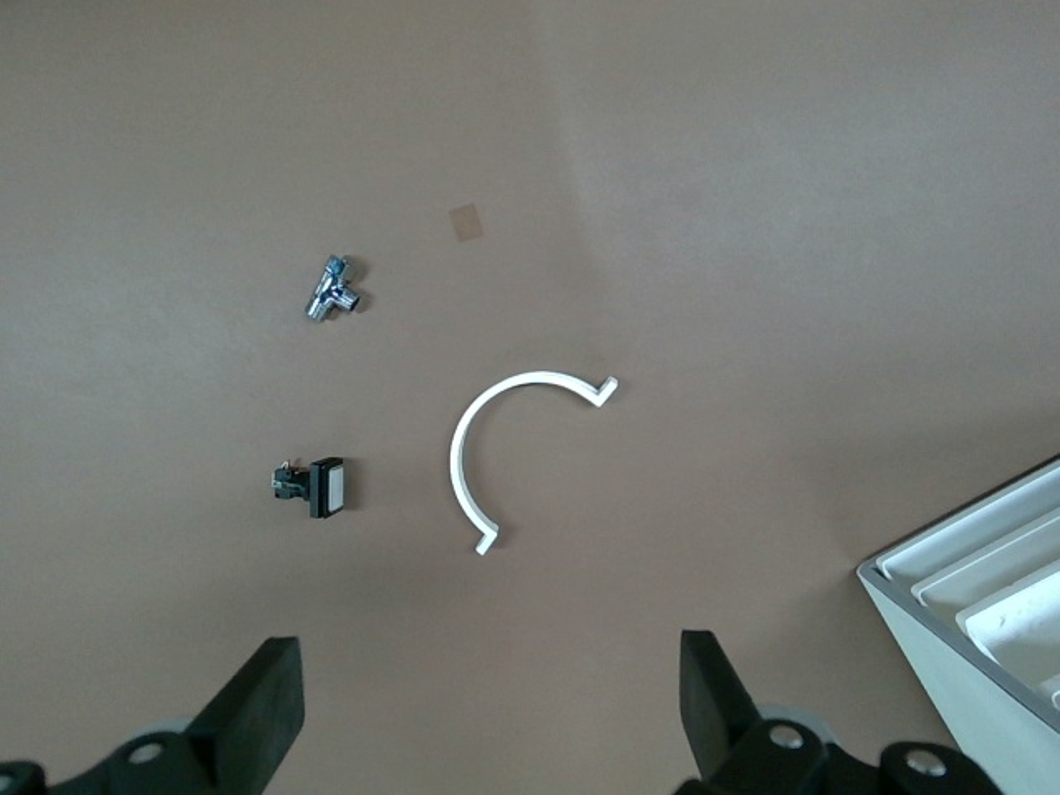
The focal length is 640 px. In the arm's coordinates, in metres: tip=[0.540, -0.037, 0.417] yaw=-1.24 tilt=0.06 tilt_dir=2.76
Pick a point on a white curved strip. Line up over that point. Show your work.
White curved strip: pixel (598, 396)
Spot straight below the gripper: (542, 411)
Error right in the image ≈ 0.050 m
Error up in the image ≈ 0.014 m
Image right, in the arm's axes = (cos(yaw), sin(yaw)) = (cos(-1.24), sin(-1.24)) = (0.325, -0.946)
Image up, in the arm's axes = (-sin(yaw), cos(yaw)) = (0.946, 0.325)
Move = error right * image right + error up * image up = 0.050 * (0.325, -0.946) + 0.014 * (0.946, 0.325) = (0.029, -0.043) m
New position = tip + move = (0.540, -0.037) + (0.029, -0.043) = (0.569, -0.080) m
Length of the move = sqrt(0.029^2 + (-0.043)^2) = 0.052 m
Lined up before moving (within 0.02 m)? 0.052 >= 0.02, so no
